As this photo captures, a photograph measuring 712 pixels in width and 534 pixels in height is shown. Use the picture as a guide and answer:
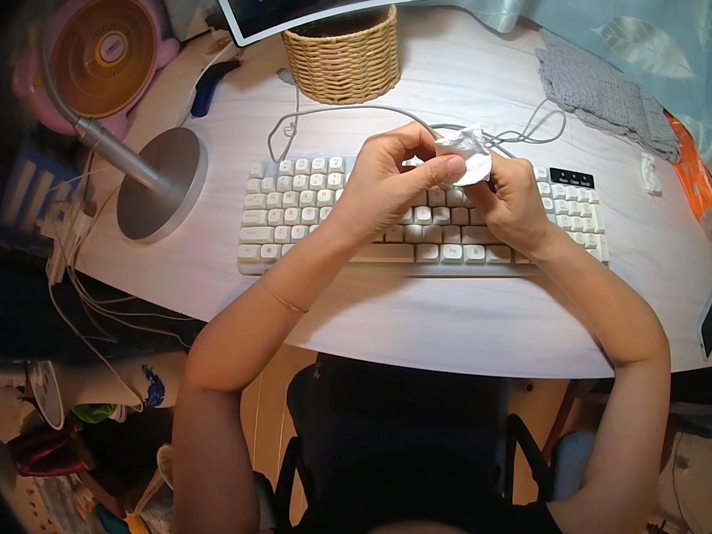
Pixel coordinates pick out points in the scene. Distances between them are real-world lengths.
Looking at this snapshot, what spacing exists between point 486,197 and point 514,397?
2.759 ft

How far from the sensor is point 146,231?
1.055ft

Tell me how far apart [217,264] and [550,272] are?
35.2 centimetres

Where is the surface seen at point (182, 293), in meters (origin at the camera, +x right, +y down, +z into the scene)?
(-0.214, 0.032, 0.309)

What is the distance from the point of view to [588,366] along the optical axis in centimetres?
24.0

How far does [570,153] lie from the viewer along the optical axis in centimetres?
29.3

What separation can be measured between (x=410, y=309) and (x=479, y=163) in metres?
0.152

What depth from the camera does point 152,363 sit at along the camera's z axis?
2.329ft

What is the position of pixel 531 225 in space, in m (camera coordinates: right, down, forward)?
(0.145, -0.035, 0.208)

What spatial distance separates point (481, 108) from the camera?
322 millimetres

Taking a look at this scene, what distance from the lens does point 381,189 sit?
19.7 cm

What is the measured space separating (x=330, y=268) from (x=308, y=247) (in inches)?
0.90

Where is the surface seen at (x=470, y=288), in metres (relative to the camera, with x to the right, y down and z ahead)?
(0.112, 0.021, 0.271)

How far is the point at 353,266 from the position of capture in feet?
0.926

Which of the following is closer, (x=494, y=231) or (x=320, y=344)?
(x=494, y=231)

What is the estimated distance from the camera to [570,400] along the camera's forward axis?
2.901 feet

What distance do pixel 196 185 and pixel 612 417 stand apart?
1.797 feet

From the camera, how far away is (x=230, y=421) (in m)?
0.232

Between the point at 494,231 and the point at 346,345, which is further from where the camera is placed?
the point at 346,345

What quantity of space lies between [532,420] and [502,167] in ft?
3.454
